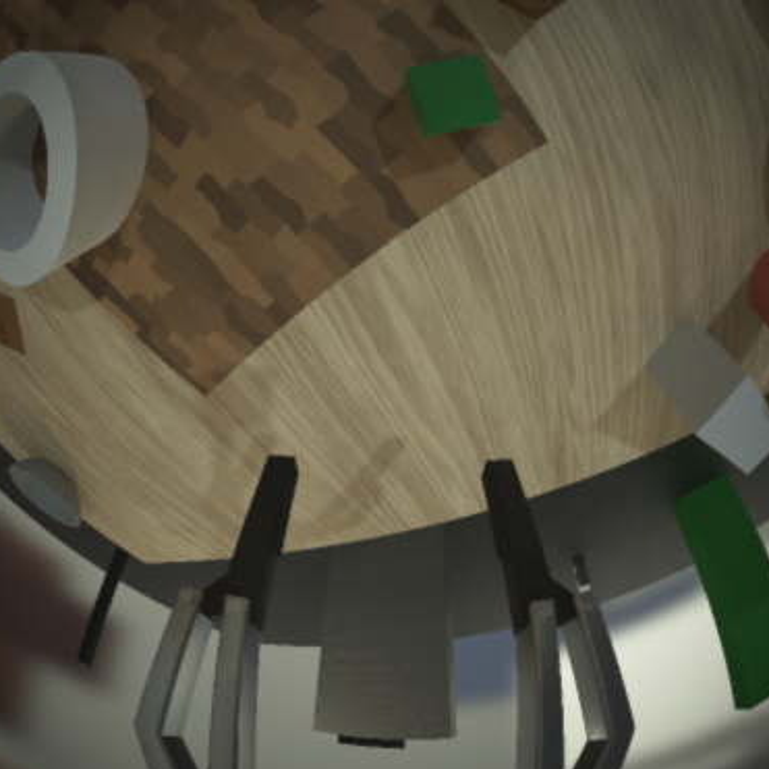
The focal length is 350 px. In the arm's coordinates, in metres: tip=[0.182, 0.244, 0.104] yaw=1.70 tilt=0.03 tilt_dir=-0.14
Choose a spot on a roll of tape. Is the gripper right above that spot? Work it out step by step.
Roll of tape: at (77, 173)
Where the gripper would land: (391, 357)
Offset right in the picture ≈ -0.115 m
Offset up in the picture ≈ 0.115 m
Picture right, in the arm's axes = (cos(yaw), sin(yaw)) = (cos(1.70), sin(1.70)) = (-0.129, 0.992)
Picture up, in the arm's axes = (-sin(yaw), cos(yaw)) = (-0.992, -0.129)
Move = offset right * picture right + offset up * picture up = -0.115 * (-0.129, 0.992) + 0.115 * (-0.992, -0.129) = (-0.099, -0.129) m
New position = tip + move = (0.182, 0.244) + (-0.099, -0.129) = (0.083, 0.115) m
Length of the move = sqrt((-0.099)^2 + (-0.129)^2) = 0.163 m
Lined up (within 0.02 m)? 0.163 >= 0.02, so no
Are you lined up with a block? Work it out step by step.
Block: at (450, 96)
Where the gripper would land: (391, 357)
Offset right in the picture ≈ 0.018 m
Offset up in the picture ≈ 0.123 m
Picture right, in the arm's axes = (cos(yaw), sin(yaw)) = (cos(1.70), sin(1.70)) = (-0.129, 0.992)
Picture up, in the arm's axes = (-sin(yaw), cos(yaw)) = (-0.992, -0.129)
Move = offset right * picture right + offset up * picture up = 0.018 * (-0.129, 0.992) + 0.123 * (-0.992, -0.129) = (-0.124, 0.002) m
New position = tip + move = (0.182, 0.244) + (-0.124, 0.002) = (0.058, 0.246) m
Length of the move = sqrt((-0.124)^2 + 0.002^2) = 0.124 m
Lined up (within 0.02 m)? 0.124 >= 0.02, so no
